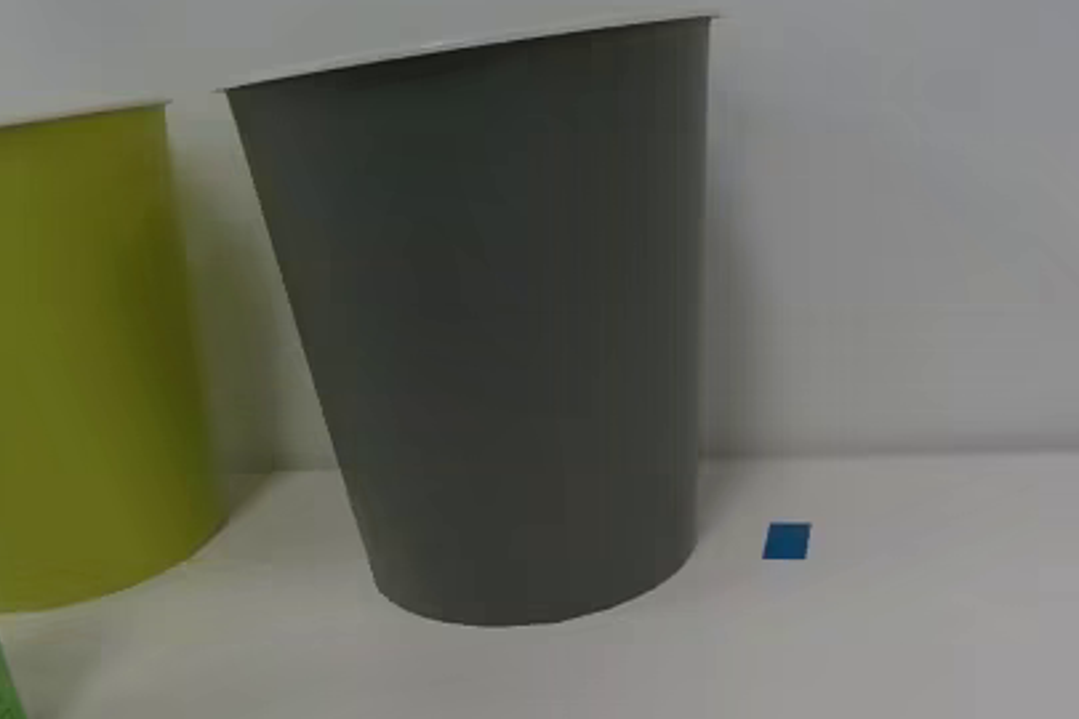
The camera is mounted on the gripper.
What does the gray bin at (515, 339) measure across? 0.164 meters.
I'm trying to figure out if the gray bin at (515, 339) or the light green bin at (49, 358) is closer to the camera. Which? The gray bin.
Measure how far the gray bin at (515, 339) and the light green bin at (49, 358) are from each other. 0.232 meters.
